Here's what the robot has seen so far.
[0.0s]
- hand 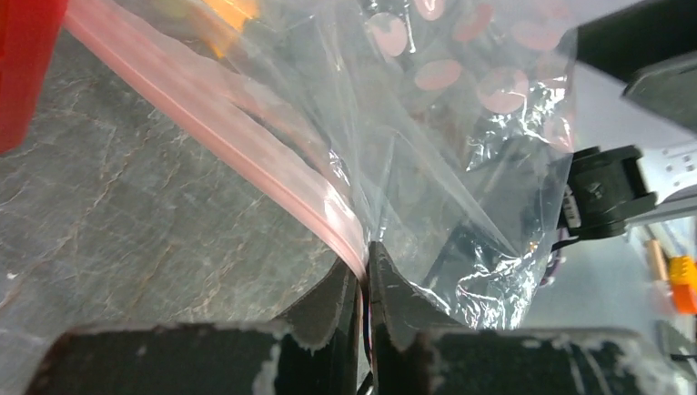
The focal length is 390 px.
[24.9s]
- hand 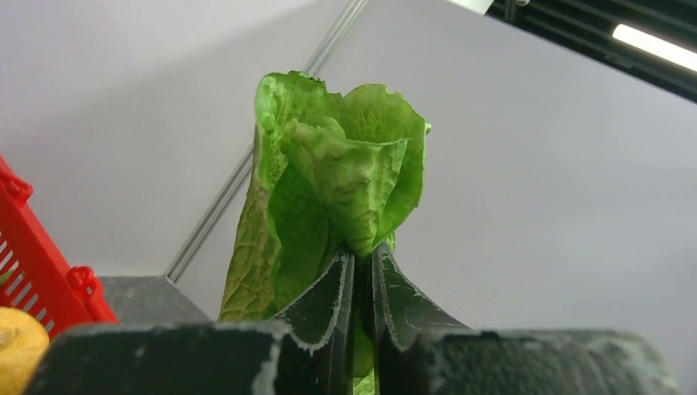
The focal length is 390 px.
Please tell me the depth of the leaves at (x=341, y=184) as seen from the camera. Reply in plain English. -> The estimated depth of the leaves at (x=341, y=184) from the camera is 0.119 metres.
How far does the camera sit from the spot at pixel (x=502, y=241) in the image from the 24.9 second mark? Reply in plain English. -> Measured from the camera, the spot at pixel (x=502, y=241) in the image from the 24.9 second mark is 0.775 metres away.
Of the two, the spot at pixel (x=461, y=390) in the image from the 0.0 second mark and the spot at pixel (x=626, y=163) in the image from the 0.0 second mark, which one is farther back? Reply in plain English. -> Looking at the spot at pixel (x=461, y=390) in the image from the 0.0 second mark and the spot at pixel (x=626, y=163) in the image from the 0.0 second mark, the one further back is the spot at pixel (x=626, y=163) in the image from the 0.0 second mark.
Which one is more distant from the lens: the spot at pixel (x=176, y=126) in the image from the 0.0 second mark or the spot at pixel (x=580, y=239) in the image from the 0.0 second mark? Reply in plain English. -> Of the pair the spot at pixel (x=176, y=126) in the image from the 0.0 second mark and the spot at pixel (x=580, y=239) in the image from the 0.0 second mark, the one farther out is the spot at pixel (x=580, y=239) in the image from the 0.0 second mark.
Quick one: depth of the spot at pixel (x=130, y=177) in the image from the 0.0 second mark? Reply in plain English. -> By my estimate, the spot at pixel (x=130, y=177) in the image from the 0.0 second mark is 0.252 metres from the camera.
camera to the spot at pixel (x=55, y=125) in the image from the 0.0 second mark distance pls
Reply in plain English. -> Along the camera's viewing axis, the spot at pixel (x=55, y=125) in the image from the 0.0 second mark is 0.238 metres out.
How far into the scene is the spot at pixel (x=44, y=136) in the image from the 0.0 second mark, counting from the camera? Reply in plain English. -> The depth at the spot at pixel (x=44, y=136) in the image from the 0.0 second mark is 0.233 metres.
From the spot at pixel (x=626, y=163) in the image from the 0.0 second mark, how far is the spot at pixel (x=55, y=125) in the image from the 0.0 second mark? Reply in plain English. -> The spot at pixel (x=626, y=163) in the image from the 0.0 second mark and the spot at pixel (x=55, y=125) in the image from the 0.0 second mark sit about 0.442 metres from each other.
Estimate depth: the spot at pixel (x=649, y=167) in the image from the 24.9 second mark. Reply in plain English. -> From the lens, the spot at pixel (x=649, y=167) in the image from the 24.9 second mark is about 0.710 metres away.
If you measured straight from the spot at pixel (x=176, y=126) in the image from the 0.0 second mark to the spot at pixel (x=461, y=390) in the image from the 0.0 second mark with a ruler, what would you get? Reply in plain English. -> Measured in 3D, the distance from the spot at pixel (x=176, y=126) in the image from the 0.0 second mark to the spot at pixel (x=461, y=390) in the image from the 0.0 second mark is 0.285 metres.
